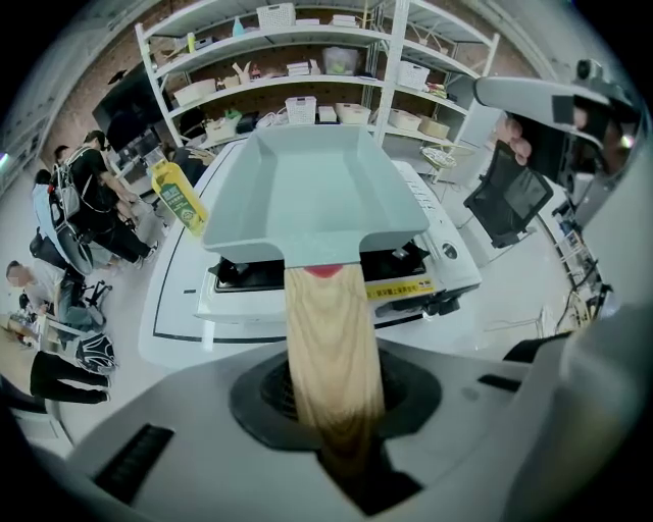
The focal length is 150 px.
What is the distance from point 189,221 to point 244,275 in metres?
0.214

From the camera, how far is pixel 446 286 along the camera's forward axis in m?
0.137

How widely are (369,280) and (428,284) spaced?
0.062 m

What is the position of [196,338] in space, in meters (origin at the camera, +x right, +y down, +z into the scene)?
(-0.201, 0.119, 0.177)

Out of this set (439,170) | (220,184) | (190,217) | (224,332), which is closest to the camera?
(224,332)

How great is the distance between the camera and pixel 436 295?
0.137 metres

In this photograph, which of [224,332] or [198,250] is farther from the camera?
[198,250]

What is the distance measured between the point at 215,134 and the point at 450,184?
116.70 inches

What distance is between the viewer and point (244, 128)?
100.5 cm

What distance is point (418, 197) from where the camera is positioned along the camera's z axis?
0.199 m

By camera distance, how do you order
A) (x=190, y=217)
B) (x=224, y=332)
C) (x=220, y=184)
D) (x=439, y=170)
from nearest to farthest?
(x=224, y=332)
(x=190, y=217)
(x=220, y=184)
(x=439, y=170)

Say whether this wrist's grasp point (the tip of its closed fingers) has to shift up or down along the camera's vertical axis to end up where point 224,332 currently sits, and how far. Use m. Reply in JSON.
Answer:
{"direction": "down", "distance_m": 0.051}

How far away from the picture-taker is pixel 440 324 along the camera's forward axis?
197 mm

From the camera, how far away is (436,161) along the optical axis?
1.189 metres

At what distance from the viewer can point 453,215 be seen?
4.937ft

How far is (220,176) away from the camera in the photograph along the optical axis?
0.371 meters

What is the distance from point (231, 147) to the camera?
481 mm

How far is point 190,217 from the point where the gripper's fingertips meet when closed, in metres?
0.309

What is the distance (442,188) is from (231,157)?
2.417 m

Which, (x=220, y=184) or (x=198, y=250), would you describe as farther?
(x=220, y=184)

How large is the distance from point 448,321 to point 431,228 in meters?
0.152

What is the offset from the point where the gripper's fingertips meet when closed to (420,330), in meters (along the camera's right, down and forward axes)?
(0.127, 0.050, 0.086)

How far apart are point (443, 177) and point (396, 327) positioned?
2.549m

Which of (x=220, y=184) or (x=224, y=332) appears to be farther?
(x=220, y=184)

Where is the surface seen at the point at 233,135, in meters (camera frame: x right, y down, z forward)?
(-0.846, -1.116, 1.005)

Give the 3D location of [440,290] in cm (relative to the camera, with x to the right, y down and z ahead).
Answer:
(11.2, 2.9, 13.5)

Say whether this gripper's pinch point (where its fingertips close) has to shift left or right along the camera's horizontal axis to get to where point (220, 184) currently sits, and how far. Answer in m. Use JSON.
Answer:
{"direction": "left", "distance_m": 0.308}
